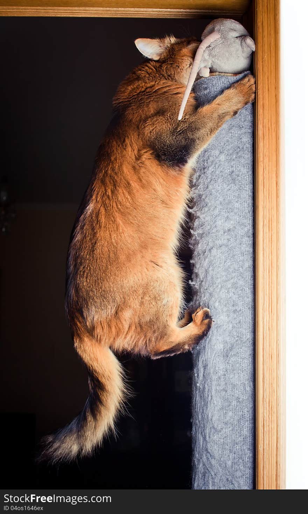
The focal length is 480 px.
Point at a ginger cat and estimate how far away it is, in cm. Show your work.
Position in the image: (137, 234)
Opposite edges: (87, 453), (180, 39)
Span in the image = √((180 - 87)² + (453 - 39)²) = 424 px
True span ≈ 65.2 cm
Depth = focal length · true span / span in the image = 480 · 65.2 / 424 = 73.8 cm
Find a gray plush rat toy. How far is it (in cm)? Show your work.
Position in the image: (220, 53)
Opposite edges: (178, 118), (243, 27)
Span in the image = √((243 - 178)² + (118 - 27)²) = 112 px
True span ≈ 17.2 cm
Depth = focal length · true span / span in the image = 480 · 17.2 / 112 = 73.7 cm
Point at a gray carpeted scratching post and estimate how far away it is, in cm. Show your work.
Position in the image: (224, 301)
Opposite edges: (224, 76), (224, 486)
Span in the image = 486 - 76 = 410 px
True span ≈ 62.9 cm
Depth = focal length · true span / span in the image = 480 · 62.9 / 410 = 73.6 cm
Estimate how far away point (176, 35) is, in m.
0.760
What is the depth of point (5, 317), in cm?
73.1
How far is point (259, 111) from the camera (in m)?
0.735
